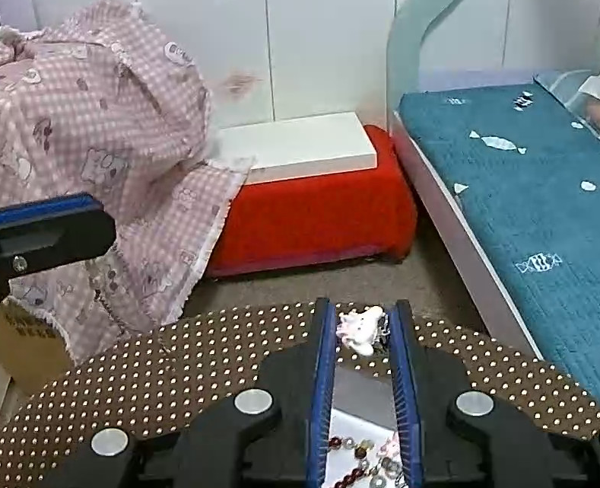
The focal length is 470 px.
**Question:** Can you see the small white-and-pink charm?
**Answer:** Yep

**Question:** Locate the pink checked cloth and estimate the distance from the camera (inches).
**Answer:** (55, 125), 29 inches

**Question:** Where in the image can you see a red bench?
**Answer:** (315, 206)

